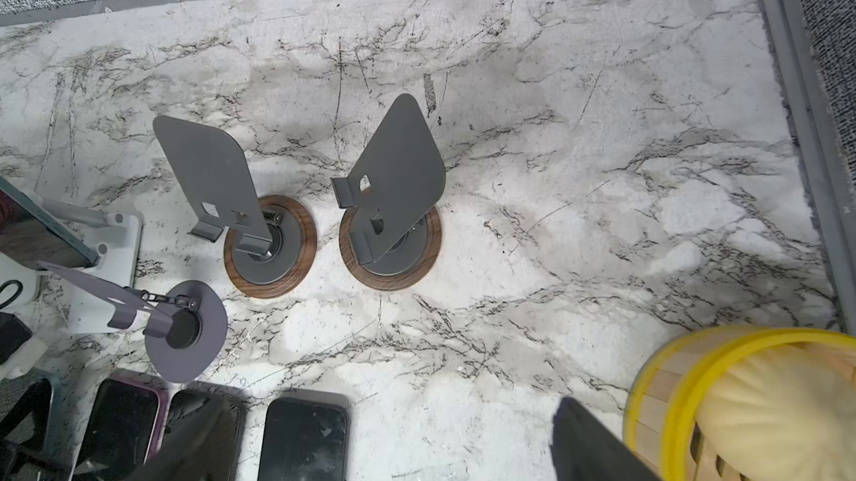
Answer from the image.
* **forward reach from the jaw tips to the white phone stand at 105,247 (inches):** 10
* **lateral move to align with the white phone stand at 105,247 (inches):** 11 to the left
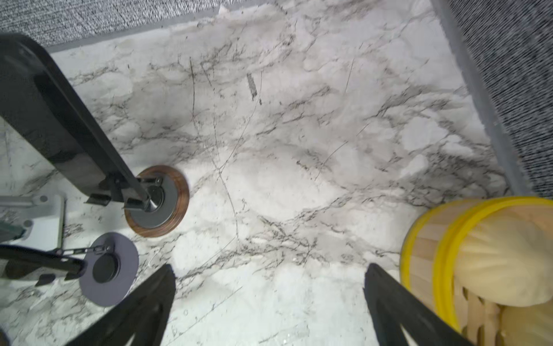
* **forward reach from the jaw tips to the yellow-rimmed basket at 419,254 (inches):** 3
* **lateral move to align with the yellow-rimmed basket at 419,254 (inches):** 6 to the right
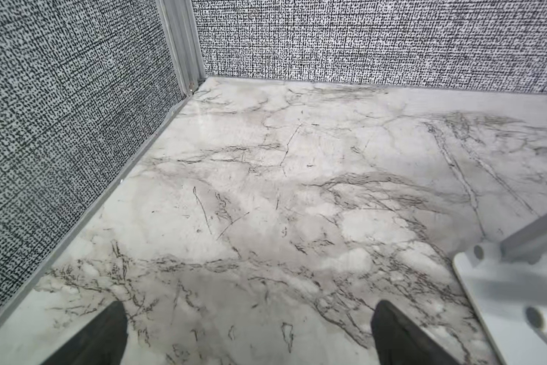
* **lateral move to align with the white stand at 518,310 (inches):** 7 to the right
